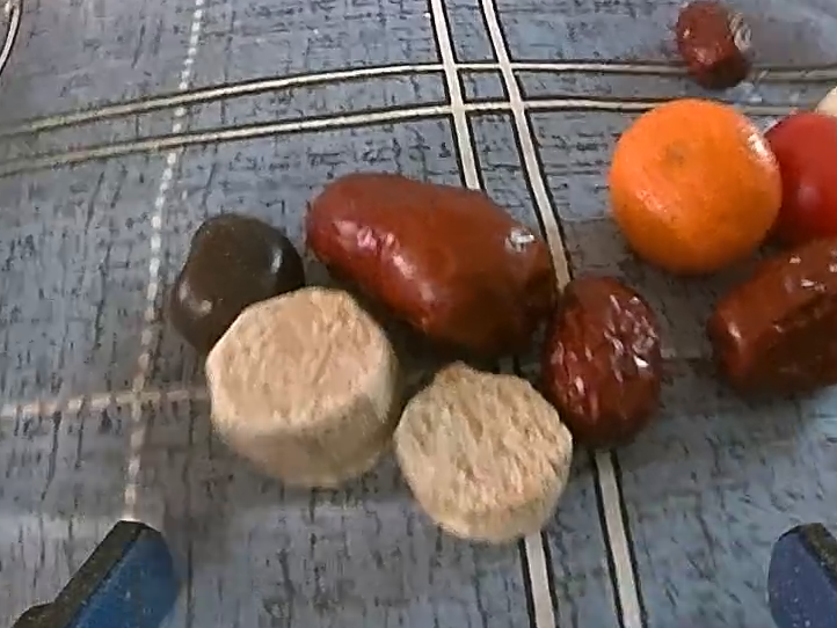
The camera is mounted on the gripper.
[INFO] the wrinkled red date at (x=599, y=373) distance from viewpoint: 11.5 centimeters
[INFO] true width of the wrinkled red date at (x=599, y=373): 2.0 centimeters
[INFO] the mandarin at (x=696, y=185) depth value: 12.7 centimeters
